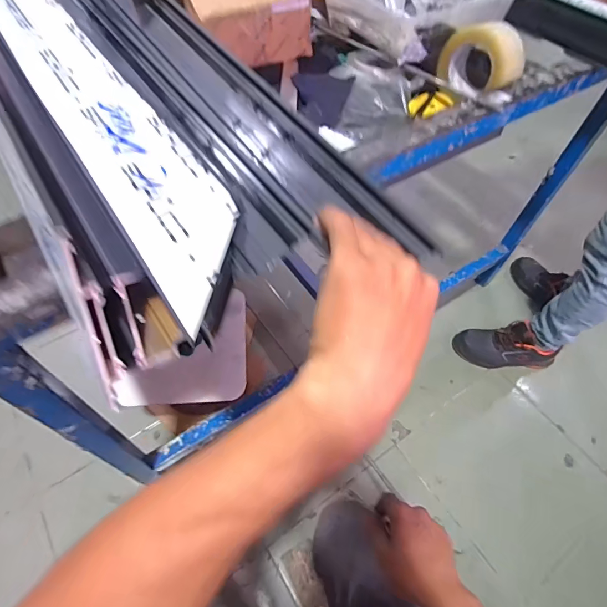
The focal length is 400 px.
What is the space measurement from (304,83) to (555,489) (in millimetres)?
1165

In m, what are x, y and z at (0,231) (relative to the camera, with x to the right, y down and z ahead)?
(-0.330, -0.079, 0.425)

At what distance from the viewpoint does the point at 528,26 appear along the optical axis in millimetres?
677

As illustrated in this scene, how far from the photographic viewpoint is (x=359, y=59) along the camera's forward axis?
2.283 ft

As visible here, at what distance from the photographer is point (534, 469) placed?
1.119m

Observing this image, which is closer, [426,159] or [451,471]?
[426,159]

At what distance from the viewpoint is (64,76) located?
0.434 meters

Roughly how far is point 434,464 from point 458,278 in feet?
1.711

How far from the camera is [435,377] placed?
121.3 cm

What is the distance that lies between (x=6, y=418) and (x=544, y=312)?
149.8cm

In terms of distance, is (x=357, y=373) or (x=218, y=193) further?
(x=218, y=193)

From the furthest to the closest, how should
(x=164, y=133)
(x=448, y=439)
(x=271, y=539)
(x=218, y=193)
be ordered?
(x=448, y=439) > (x=271, y=539) > (x=164, y=133) > (x=218, y=193)

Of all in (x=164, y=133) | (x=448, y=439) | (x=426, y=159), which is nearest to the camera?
(x=164, y=133)

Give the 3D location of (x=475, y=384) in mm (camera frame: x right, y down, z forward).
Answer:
(511, 236, 1221)

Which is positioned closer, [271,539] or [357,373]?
[357,373]

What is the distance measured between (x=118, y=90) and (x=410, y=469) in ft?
3.436

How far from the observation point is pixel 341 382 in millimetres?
231

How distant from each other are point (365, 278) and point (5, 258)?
0.428m

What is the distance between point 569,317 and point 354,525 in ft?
2.492

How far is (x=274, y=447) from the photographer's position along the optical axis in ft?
0.757

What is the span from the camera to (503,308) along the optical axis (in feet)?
4.763

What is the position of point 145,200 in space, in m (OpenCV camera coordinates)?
(-0.133, -0.087, 0.330)

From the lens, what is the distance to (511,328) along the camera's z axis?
119.4 centimetres
